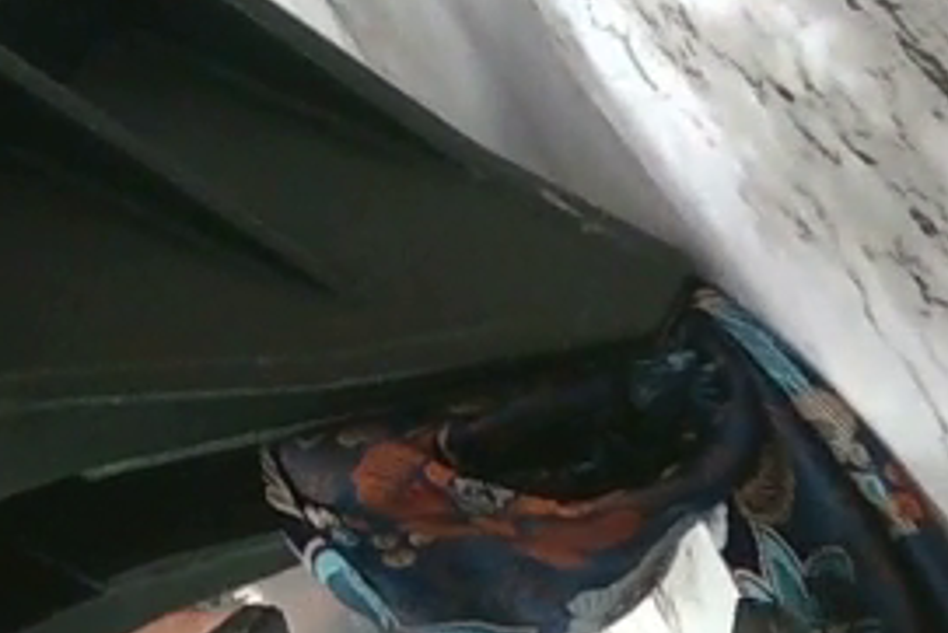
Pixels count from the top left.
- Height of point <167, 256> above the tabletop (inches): 2.1
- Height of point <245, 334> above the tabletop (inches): 2.0
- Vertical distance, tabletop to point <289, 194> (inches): 1.5
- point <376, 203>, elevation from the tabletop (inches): 1.1
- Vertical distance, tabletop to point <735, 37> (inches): 0.0
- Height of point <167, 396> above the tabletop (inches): 2.4
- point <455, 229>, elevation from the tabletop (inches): 0.9
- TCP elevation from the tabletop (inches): 1.6
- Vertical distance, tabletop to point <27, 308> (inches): 2.7
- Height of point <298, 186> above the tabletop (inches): 1.4
